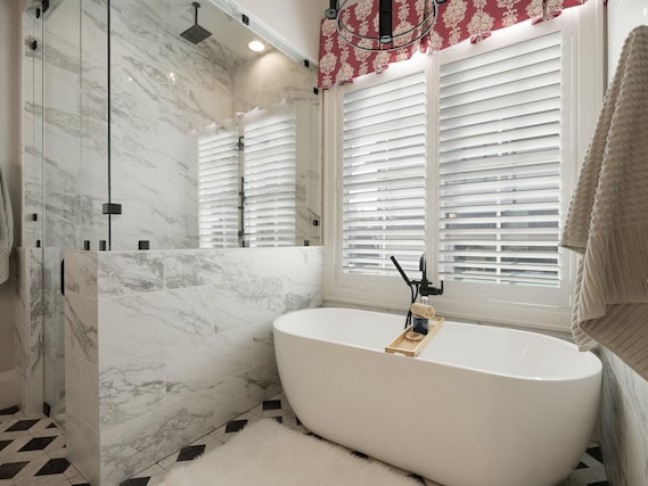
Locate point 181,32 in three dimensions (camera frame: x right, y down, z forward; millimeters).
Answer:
(-887, -1313, 2157)

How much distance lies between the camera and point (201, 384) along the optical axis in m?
1.91

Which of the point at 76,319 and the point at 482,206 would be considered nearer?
the point at 76,319

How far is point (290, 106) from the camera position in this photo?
2.67 meters

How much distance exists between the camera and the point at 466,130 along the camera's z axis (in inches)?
83.6

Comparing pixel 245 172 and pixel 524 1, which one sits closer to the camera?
pixel 524 1

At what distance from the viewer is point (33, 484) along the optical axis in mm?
1539

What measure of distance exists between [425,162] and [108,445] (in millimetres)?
2296

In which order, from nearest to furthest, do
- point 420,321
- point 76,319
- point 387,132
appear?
1. point 76,319
2. point 420,321
3. point 387,132

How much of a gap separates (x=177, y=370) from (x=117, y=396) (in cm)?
29

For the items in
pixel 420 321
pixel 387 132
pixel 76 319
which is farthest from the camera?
pixel 387 132

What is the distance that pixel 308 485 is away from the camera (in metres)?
1.50

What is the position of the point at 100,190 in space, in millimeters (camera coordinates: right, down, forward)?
(-1132, -266, 1761)

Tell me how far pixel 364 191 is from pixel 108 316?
1.76m

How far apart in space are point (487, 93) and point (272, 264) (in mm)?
1716

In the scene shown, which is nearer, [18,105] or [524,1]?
[524,1]

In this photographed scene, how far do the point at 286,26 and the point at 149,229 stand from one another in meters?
1.76

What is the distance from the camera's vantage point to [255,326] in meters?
2.22

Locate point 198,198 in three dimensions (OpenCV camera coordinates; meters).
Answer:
(-0.83, -0.29, 2.30)

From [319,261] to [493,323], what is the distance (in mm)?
1316

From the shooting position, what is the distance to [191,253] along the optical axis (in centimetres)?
187

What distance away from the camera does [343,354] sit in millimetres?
1644

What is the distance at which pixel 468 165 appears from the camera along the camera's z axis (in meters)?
2.11
